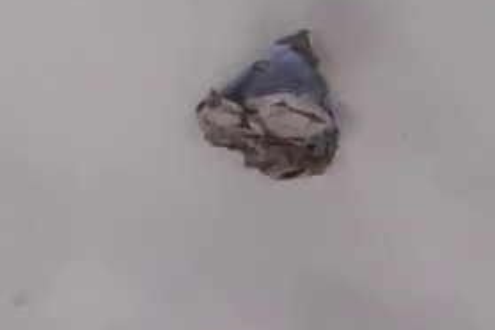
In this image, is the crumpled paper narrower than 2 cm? no
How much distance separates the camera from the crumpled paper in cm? 21.6 cm
